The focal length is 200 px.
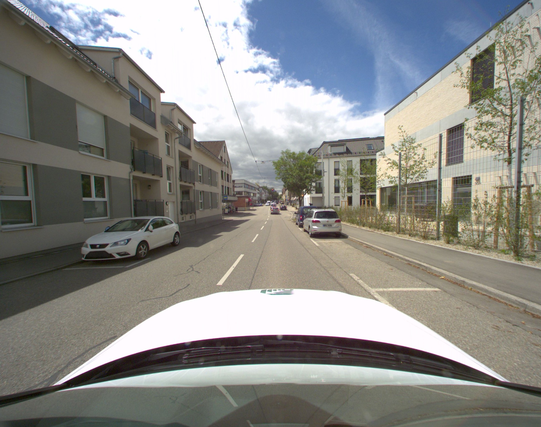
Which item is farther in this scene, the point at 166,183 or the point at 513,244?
the point at 166,183

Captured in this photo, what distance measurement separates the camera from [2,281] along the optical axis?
15.4 ft

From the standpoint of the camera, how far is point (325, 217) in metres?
10.9

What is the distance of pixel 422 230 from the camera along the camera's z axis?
28.1 ft

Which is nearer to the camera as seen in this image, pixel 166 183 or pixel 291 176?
pixel 166 183

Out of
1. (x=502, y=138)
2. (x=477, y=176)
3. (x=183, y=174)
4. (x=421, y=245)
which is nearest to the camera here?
(x=502, y=138)

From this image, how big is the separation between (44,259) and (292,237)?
9.65 m

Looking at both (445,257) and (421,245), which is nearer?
(445,257)

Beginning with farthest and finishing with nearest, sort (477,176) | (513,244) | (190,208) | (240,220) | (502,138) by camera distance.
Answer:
(240,220) > (190,208) > (477,176) > (502,138) > (513,244)

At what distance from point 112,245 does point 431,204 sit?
11.3 m

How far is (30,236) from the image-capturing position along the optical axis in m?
6.77

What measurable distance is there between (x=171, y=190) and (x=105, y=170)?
648cm

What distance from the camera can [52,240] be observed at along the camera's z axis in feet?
24.3

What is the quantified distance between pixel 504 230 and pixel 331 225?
615 centimetres

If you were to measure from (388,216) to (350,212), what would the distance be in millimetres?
5439

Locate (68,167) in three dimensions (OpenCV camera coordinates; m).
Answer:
(-8.17, -1.78, 8.06)

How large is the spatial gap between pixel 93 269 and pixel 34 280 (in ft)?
3.53

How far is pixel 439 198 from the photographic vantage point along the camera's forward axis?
786 cm

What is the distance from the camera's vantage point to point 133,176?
12400 millimetres

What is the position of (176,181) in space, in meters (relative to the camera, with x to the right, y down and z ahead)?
(-8.08, -2.51, 16.66)

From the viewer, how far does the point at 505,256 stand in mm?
5259

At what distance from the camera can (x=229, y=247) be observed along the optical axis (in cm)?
850

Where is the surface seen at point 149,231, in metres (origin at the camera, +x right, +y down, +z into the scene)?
(-4.53, 0.69, 7.36)
